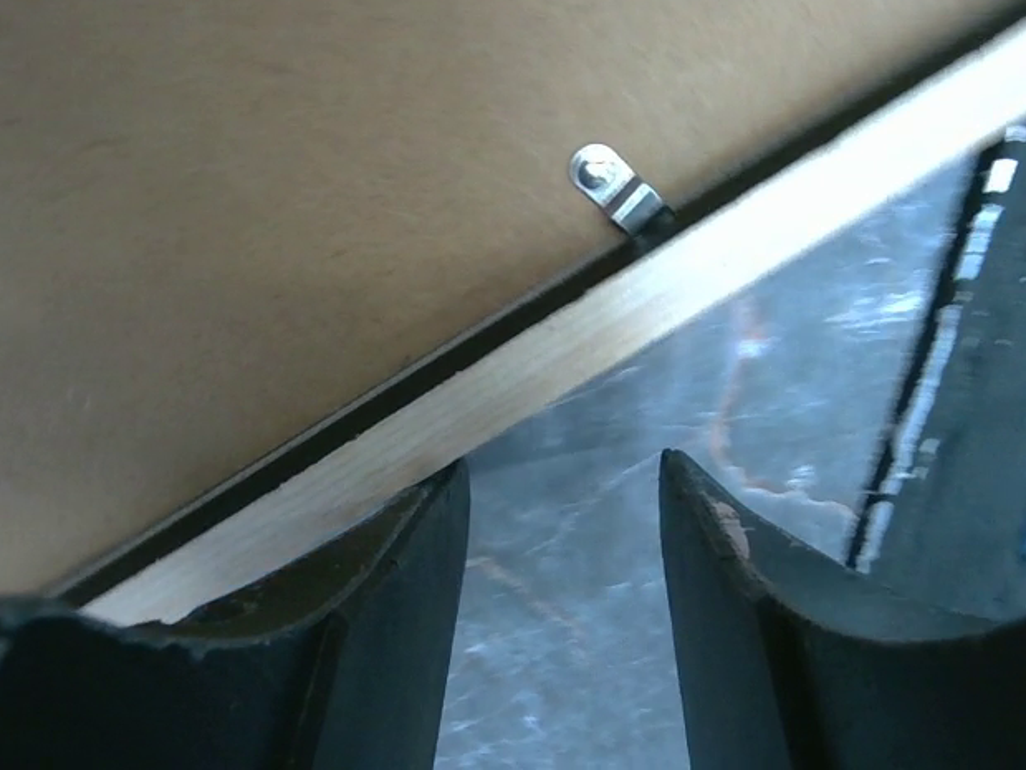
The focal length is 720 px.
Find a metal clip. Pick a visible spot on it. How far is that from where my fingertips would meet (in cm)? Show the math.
Where the fingertips would meet: pixel (558, 464), depth ≈ 14.9 cm
Metal clip: pixel (606, 181), depth ≈ 12.3 cm
Forward = object depth − fingertip depth = 12.3 − 14.9 = -2.6 cm
Right of the fingertips ≈ 0.9 cm
Down from the fingertips ≈ -5.2 cm
Distance = √(forward² + right² + down²) = √((-2.6)² + 0.9² + (-5.2)²) = 5.9 cm
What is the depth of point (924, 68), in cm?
12.6
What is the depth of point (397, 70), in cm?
10.6
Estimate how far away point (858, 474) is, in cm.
18.9
